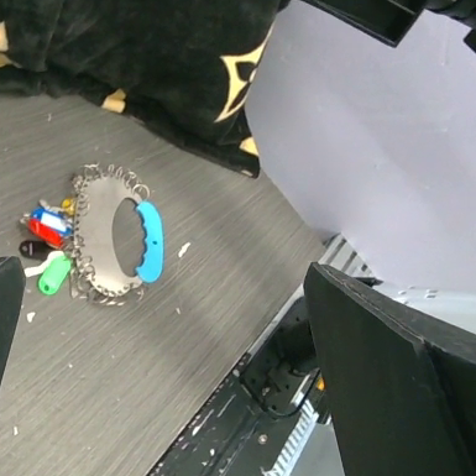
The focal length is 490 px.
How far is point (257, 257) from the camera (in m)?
0.729
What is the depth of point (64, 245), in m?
0.541
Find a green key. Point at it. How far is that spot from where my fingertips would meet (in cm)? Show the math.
Where the fingertips would meet: at (162, 268), depth ≈ 14.9 cm
Green key: at (55, 273), depth ≈ 51.7 cm
Forward = object depth - fingertip depth = 51.7 - 14.9 = 36.8 cm
Right of the fingertips ≈ -12.0 cm
Down from the fingertips ≈ 4.7 cm
Straight-line distance = sqrt(forward^2 + right^2 + down^2) = sqrt(36.8^2 + (-12.0)^2 + 4.7^2) = 39.0 cm
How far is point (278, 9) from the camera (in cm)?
75.8
